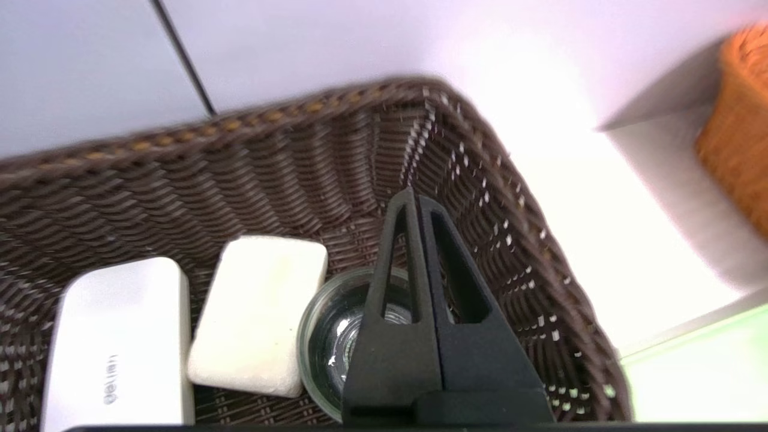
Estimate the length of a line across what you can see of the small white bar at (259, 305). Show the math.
True size ≈ 8.4 cm
Endpoints: (242, 391), (273, 236)
Apparent size = sqrt((273 - 242)^2 + (391 - 236)^2) = 158 px
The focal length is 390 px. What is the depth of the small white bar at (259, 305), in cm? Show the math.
Distance = focal length * true size / apparent size = 390 * 8.4 / 158 = 20.7 cm
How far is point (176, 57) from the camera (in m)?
0.159
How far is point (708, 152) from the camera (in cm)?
31.2
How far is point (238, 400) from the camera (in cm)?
21.3
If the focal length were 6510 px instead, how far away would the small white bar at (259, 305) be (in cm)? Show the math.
Distance = focal length * true size / apparent size = 6510 * 8.4 / 158 = 346.1 cm
